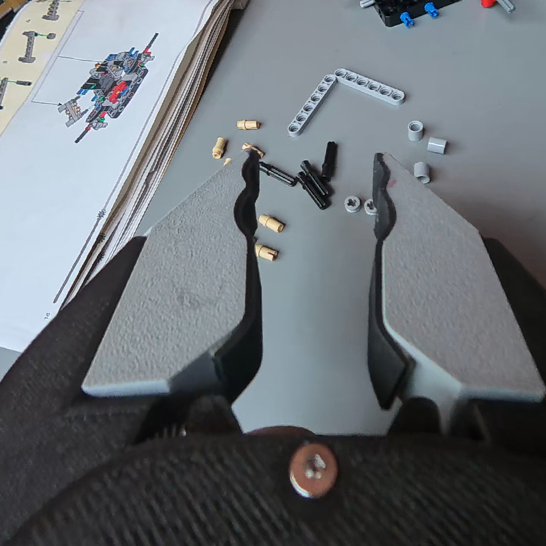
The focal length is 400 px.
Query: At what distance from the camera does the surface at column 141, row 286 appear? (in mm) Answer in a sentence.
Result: The surface at column 141, row 286 appears at a camera distance of 86 mm.
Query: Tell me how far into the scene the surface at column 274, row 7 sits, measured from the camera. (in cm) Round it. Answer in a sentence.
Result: The surface at column 274, row 7 is at a depth of 26 cm.
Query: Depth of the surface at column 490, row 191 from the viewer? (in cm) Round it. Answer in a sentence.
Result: The surface at column 490, row 191 lies at roughly 17 cm from the camera.
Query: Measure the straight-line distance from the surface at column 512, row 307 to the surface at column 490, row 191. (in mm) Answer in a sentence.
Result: The Euclidean distance from the surface at column 512, row 307 to the surface at column 490, row 191 measures 117 mm.
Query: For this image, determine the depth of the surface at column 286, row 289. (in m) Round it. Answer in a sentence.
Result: The z-distance from the camera to the surface at column 286, row 289 is 0.18 m.
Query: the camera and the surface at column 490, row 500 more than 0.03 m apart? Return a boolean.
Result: True
